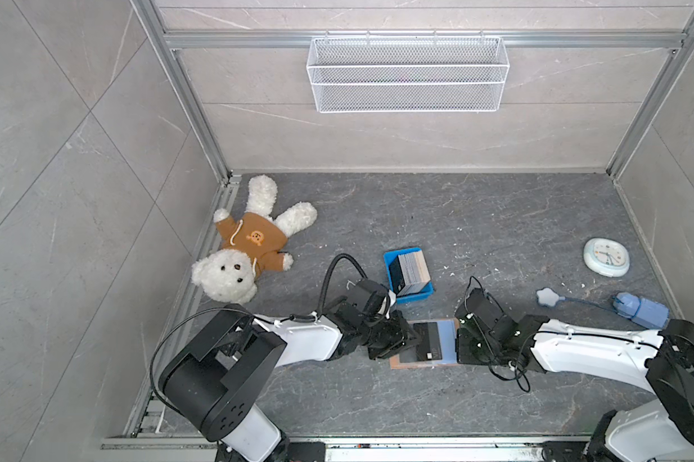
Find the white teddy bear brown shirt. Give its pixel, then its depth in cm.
(252, 241), 97.4 cm
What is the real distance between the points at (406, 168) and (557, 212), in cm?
45.2
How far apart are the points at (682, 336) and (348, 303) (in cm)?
49.8
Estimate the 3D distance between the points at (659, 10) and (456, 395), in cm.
94.3
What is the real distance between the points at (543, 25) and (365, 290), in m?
0.711
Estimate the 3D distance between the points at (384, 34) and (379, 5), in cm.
6.0
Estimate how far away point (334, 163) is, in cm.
125.5
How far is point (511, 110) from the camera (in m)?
1.101
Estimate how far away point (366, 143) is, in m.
1.186
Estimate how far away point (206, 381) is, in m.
0.457
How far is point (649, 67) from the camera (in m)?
1.015
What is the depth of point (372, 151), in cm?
120.8
